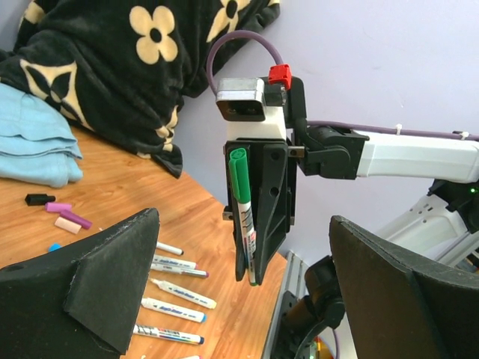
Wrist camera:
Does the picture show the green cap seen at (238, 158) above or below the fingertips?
above
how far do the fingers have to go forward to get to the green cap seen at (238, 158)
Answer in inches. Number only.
2.4
